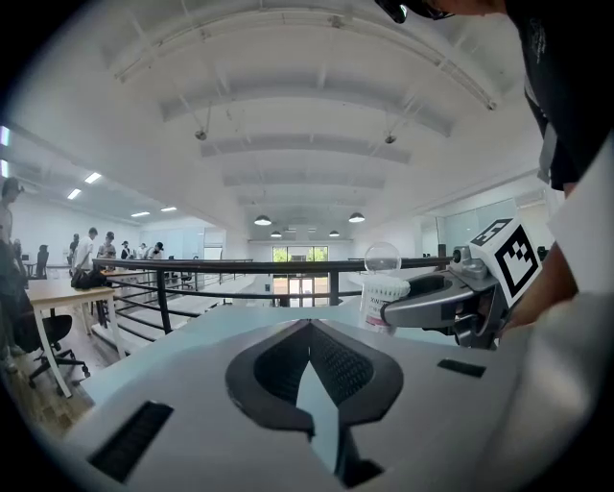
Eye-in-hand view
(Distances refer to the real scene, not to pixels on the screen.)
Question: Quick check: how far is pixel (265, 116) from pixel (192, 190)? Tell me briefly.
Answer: Around 8.0 ft.

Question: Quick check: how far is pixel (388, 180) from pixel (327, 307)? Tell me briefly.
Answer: Around 16.5 ft.

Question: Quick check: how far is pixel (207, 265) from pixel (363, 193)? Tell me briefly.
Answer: Around 17.3 ft.

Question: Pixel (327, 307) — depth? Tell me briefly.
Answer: 2.7 ft, roughly.

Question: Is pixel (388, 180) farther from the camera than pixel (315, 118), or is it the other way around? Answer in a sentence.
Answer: Pixel (388, 180), it's more distant.

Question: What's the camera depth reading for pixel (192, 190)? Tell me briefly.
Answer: Approximately 9.6 ft.

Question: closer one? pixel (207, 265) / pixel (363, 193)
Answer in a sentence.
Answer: Pixel (207, 265) sits closer.

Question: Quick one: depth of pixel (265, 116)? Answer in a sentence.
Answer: It's roughly 7.5 ft from the lens.

